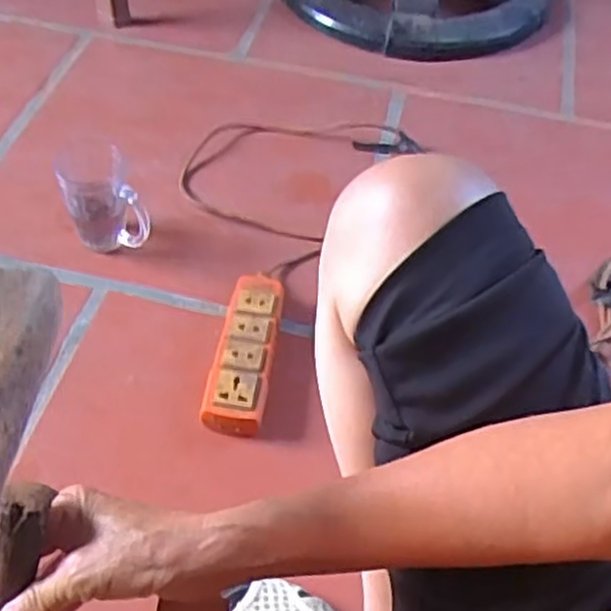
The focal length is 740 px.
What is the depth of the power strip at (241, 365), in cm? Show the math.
Opposite edges: (262, 275), (226, 434)
True size ≈ 17.8 cm
Size in pixels = sqrt((262 - 226)^2 + (434 - 275)^2) = 163 px
Distance = focal length * true size / size in pixels = 740 * 17.8 / 163 = 80.8 cm
